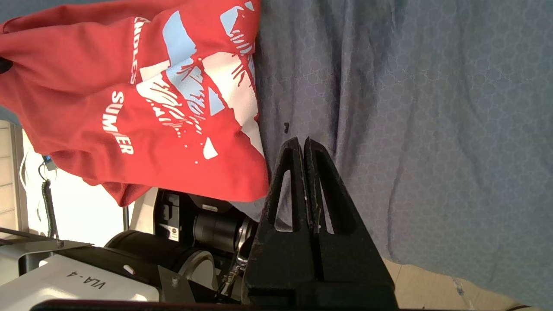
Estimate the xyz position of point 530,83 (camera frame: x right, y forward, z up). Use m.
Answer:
(0.148, 0.161, 0.044)

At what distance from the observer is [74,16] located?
0.805 feet

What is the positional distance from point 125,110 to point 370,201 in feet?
0.658

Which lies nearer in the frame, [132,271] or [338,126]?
[338,126]

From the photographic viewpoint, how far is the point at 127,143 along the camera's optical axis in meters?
0.225

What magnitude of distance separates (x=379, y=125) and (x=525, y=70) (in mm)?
85

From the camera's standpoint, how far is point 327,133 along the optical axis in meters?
0.209

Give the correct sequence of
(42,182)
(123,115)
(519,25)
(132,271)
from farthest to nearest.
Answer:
(42,182) → (132,271) → (123,115) → (519,25)

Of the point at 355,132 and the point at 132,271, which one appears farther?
the point at 132,271

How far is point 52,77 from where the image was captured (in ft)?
0.754

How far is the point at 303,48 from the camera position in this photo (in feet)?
0.654

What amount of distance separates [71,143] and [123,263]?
0.867 feet

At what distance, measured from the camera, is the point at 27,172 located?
1313 mm

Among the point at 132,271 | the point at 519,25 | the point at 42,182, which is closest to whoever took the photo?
the point at 519,25

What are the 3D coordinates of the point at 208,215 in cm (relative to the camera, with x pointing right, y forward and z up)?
(-18.6, 77.0, -15.6)

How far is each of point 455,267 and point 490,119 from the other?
124 mm

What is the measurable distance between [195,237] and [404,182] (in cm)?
71.3

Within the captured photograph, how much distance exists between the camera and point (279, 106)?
0.730ft

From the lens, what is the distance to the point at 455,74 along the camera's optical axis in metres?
0.172

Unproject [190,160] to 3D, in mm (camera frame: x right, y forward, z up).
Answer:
(-68, 223, -2)

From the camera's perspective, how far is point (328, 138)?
0.210m

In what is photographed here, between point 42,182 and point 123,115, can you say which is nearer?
point 123,115

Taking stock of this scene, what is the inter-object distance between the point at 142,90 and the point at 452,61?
211 millimetres
